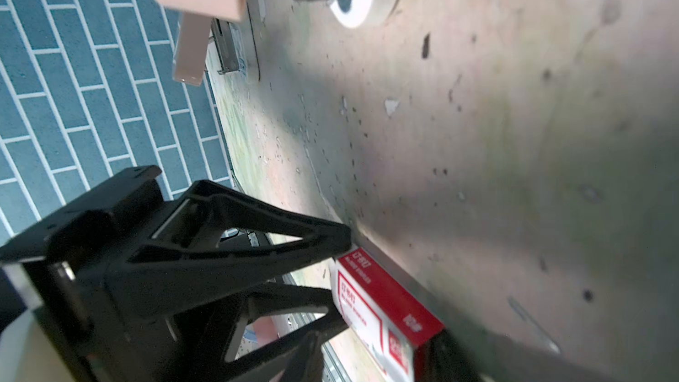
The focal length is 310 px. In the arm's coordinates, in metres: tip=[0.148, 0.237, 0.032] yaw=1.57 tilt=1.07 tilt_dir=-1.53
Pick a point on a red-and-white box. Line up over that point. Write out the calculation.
Red-and-white box: pixel (393, 324)
Going straight down, the gripper lands at: (386, 337)
Offset right in the image: about 0.003 m
Offset up in the image: about 0.009 m
Image right, in the arm's axes = (cos(yaw), sin(yaw)) = (cos(1.57), sin(1.57)) = (0.001, 1.000)
Image up, in the arm's axes = (-sin(yaw), cos(yaw)) = (-1.000, 0.001)
Move = offset right * image right + offset up * image up = 0.003 * (0.001, 1.000) + 0.009 * (-1.000, 0.001) = (-0.009, 0.003) m
New position = tip + move = (0.148, 0.237) + (-0.009, 0.003) = (0.139, 0.240) m
Length of the move = sqrt((-0.009)^2 + 0.003^2) = 0.009 m
Lined up before moving (within 0.02 m)? 0.009 < 0.02, so yes
